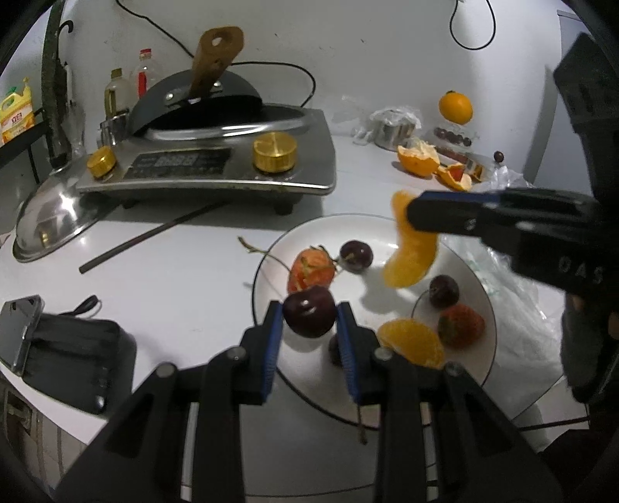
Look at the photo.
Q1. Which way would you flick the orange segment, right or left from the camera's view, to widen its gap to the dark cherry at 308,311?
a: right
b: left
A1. a: right

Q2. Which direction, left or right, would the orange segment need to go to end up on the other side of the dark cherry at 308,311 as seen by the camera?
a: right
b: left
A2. b: left

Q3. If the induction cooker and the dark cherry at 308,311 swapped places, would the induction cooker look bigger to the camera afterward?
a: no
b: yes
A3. b: yes

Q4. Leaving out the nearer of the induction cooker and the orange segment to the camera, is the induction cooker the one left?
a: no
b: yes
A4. b: yes

